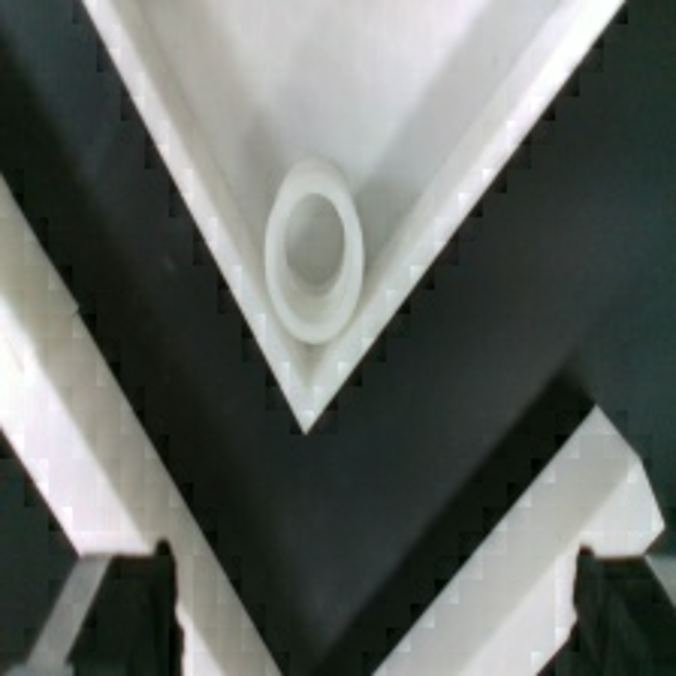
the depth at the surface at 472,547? The estimated depth of the surface at 472,547 from the camera is 21.3 cm.
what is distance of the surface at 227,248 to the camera The camera sees the surface at 227,248 at a depth of 17.1 cm.
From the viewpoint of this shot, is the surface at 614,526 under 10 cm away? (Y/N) N
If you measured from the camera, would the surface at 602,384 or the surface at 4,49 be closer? Checking the surface at 602,384 against the surface at 4,49, the one with less depth is the surface at 4,49.
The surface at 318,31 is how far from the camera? In this image, the depth of the surface at 318,31 is roughly 17.6 cm.
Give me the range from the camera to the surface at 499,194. The distance from the camera to the surface at 499,194 is 18.9 cm.
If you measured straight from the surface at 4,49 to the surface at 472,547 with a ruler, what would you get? The 3D distance between the surface at 4,49 and the surface at 472,547 comes to 21.6 cm.
